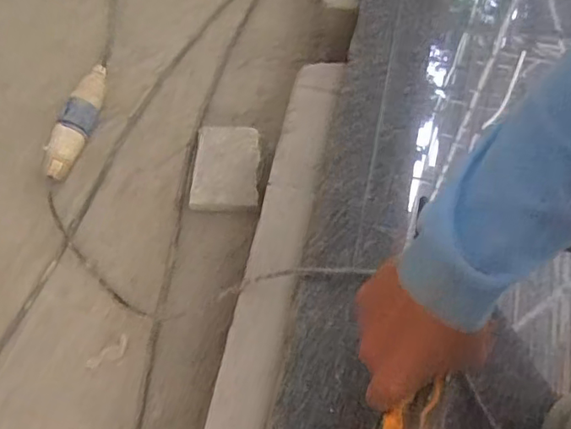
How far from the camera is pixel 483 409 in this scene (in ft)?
1.715

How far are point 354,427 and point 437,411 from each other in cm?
12.8

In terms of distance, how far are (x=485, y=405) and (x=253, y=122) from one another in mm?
543

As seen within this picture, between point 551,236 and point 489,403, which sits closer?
point 551,236

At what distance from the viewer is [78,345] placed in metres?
0.767

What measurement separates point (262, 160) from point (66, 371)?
39.6 cm

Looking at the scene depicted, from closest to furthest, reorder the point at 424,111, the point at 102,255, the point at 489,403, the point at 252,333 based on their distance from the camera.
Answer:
the point at 489,403, the point at 252,333, the point at 424,111, the point at 102,255

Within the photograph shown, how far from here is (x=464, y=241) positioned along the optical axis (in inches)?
13.63

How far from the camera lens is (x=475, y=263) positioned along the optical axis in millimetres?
341

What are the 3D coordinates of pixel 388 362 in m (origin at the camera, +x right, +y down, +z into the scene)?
(0.072, 0.103, 0.396)

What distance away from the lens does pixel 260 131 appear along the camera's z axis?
2.887 feet

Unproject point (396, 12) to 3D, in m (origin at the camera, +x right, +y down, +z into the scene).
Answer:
(0.145, -0.263, 0.741)

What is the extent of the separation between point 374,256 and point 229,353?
18.3 cm

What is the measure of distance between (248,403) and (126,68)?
2.014 ft

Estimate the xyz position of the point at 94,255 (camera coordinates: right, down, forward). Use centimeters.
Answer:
(-27.1, 5.8, 80.7)

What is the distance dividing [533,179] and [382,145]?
327 mm

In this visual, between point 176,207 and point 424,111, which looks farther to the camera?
point 176,207

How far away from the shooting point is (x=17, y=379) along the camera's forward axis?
0.731m

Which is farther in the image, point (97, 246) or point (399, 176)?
point (97, 246)

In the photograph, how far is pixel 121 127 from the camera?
0.898 m

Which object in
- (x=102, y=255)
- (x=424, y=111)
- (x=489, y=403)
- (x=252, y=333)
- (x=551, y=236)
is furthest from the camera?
(x=102, y=255)

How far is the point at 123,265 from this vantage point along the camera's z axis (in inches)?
31.92

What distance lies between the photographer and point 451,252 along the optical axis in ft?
1.147
